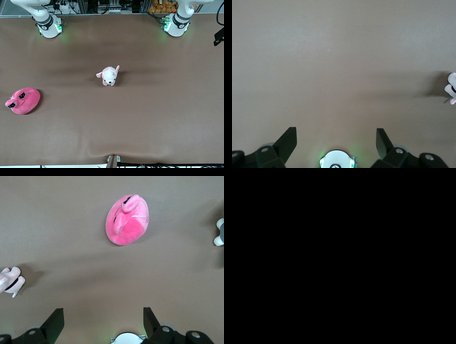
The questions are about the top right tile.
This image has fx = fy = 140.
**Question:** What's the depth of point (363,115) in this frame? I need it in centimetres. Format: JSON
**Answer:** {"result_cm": 66.2}

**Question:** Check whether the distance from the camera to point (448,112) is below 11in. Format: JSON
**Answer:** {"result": false}

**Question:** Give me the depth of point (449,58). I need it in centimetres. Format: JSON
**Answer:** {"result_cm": 58.7}

